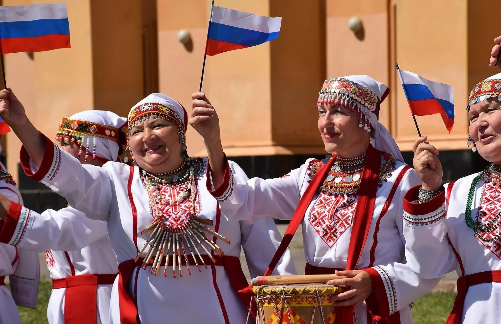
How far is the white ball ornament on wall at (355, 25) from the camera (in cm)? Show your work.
Edge pixels: (355, 16), (355, 32)
Physical size ≈ 21.3 cm
Apparent size = 32 - 16 = 16 px
Focal length ≈ 1500 px
Depth = focal length · physical size / apparent size = 1500 · 21.3 / 16 = 1996.9 cm
